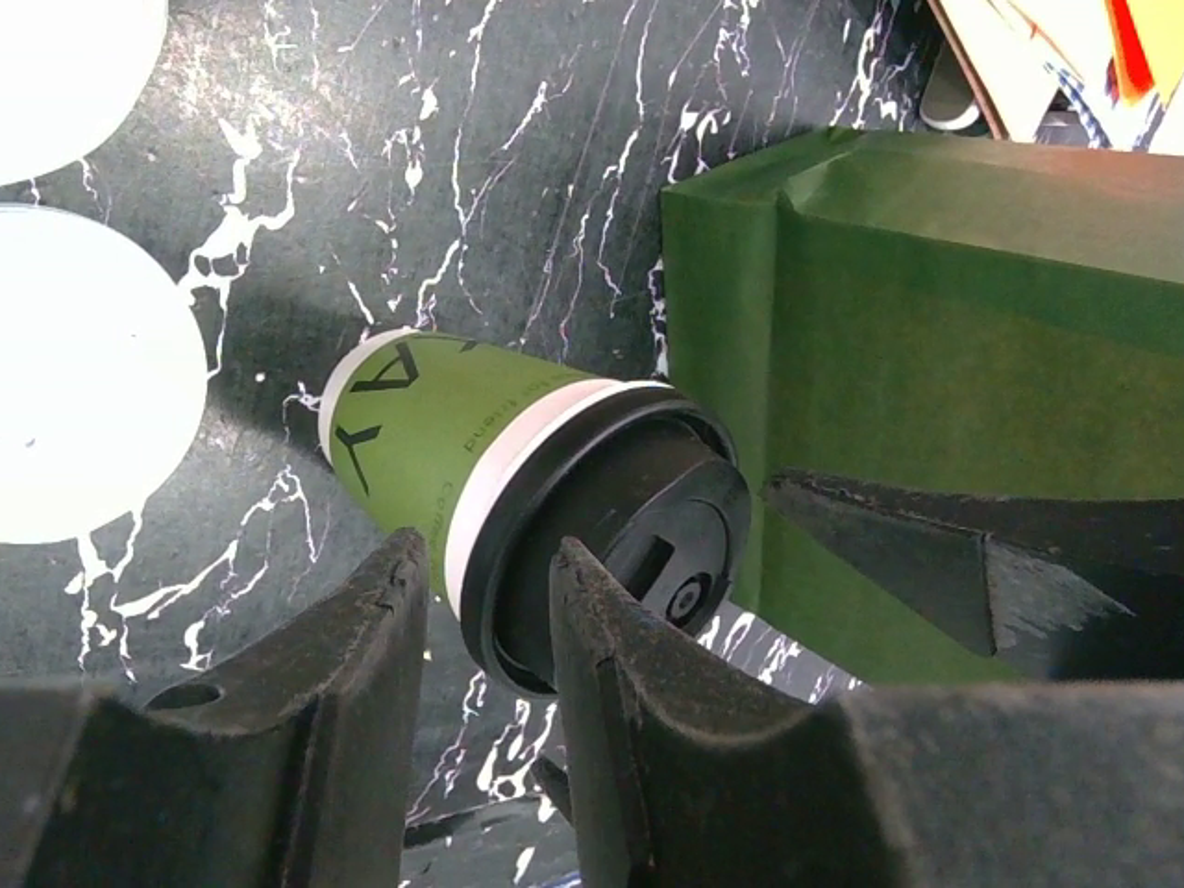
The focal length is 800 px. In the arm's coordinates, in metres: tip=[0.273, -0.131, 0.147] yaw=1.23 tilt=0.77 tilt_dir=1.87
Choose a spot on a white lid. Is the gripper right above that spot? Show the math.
White lid: at (8, 356)
Spot straight below the gripper: (223, 360)
Offset right in the image ≈ -0.057 m
Offset up in the image ≈ 0.017 m
Image right, in the arm's axes = (cos(yaw), sin(yaw)) = (cos(1.23), sin(1.23)) = (0.334, 0.942)
Image up, in the arm's axes = (-sin(yaw), cos(yaw)) = (-0.942, 0.334)
Move = offset right × image right + offset up × image up = -0.057 × (0.334, 0.942) + 0.017 × (-0.942, 0.334) = (-0.035, -0.048) m
Goal = tip + move = (0.273, -0.131) + (-0.035, -0.048) = (0.238, -0.179) m
Distance to move = √((-0.035)² + (-0.048)²) = 0.059 m
Lined up (within 0.02 m)? 0.059 ≥ 0.02, so no
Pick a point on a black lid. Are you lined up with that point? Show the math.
Black lid: at (629, 485)
Spot straight below the gripper: (223, 360)
Offset right in the image ≈ 0.044 m
Offset up in the image ≈ -0.004 m
Image right, in the arm's axes = (cos(yaw), sin(yaw)) = (cos(1.23), sin(1.23)) = (0.334, 0.942)
Image up, in the arm's axes = (-sin(yaw), cos(yaw)) = (-0.942, 0.334)
Move = offset right × image right + offset up × image up = 0.044 × (0.334, 0.942) + (-0.004) × (-0.942, 0.334) = (0.018, 0.040) m
Goal = tip + move = (0.273, -0.131) + (0.018, 0.040) = (0.291, -0.091) m
Distance to move = √(0.018² + 0.040²) = 0.044 m
Lined up (within 0.02 m)? 0.044 ≥ 0.02, so no
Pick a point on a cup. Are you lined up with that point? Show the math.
Cup: at (504, 452)
Spot straight below the gripper: (223, 360)
Offset right in the image ≈ 0.029 m
Offset up in the image ≈ -0.001 m
Image right, in the arm's axes = (cos(yaw), sin(yaw)) = (cos(1.23), sin(1.23)) = (0.334, 0.942)
Image up, in the arm's axes = (-sin(yaw), cos(yaw)) = (-0.942, 0.334)
Move = offset right × image right + offset up × image up = 0.029 × (0.334, 0.942) + (-0.001) × (-0.942, 0.334) = (0.011, 0.027) m
Goal = tip + move = (0.273, -0.131) + (0.011, 0.027) = (0.284, -0.104) m
Distance to move = √(0.011² + 0.027²) = 0.029 m
Lined up (within 0.02 m)? 0.029 ≥ 0.02, so no
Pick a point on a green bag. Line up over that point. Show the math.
Green bag: at (983, 315)
Spot straight below the gripper: (223, 360)
Offset right in the image ≈ 0.184 m
Offset up in the image ≈ 0.014 m
Image right, in the arm's axes = (cos(yaw), sin(yaw)) = (cos(1.23), sin(1.23)) = (0.334, 0.942)
Image up, in the arm's axes = (-sin(yaw), cos(yaw)) = (-0.942, 0.334)
Move = offset right × image right + offset up × image up = 0.184 × (0.334, 0.942) + 0.014 × (-0.942, 0.334) = (0.048, 0.178) m
Goal = tip + move = (0.273, -0.131) + (0.048, 0.178) = (0.321, 0.047) m
Distance to move = √(0.048² + 0.178²) = 0.184 m
Lined up before the move (within 0.02 m)? 0.184 ≥ 0.02, so no
